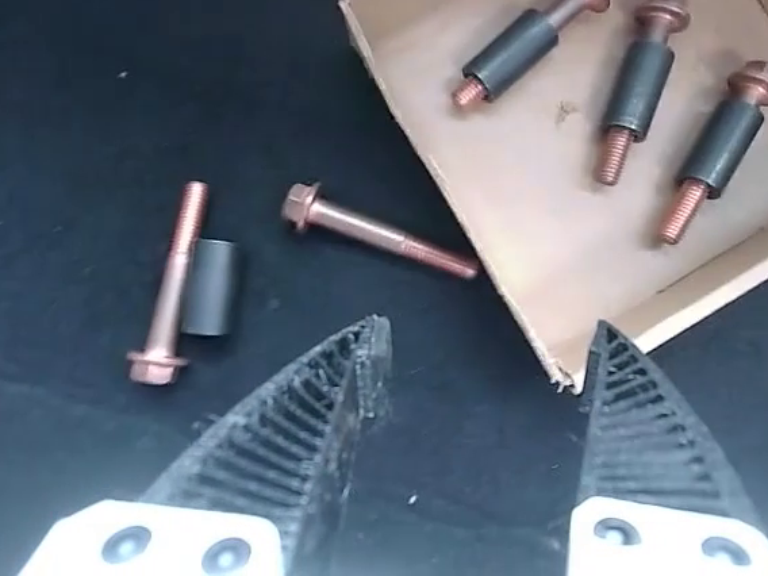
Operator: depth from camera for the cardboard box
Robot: 0.230 m from the camera.
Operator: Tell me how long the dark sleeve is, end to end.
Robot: Probably 0.035 m.
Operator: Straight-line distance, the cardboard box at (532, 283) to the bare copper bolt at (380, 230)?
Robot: Around 0.060 m.
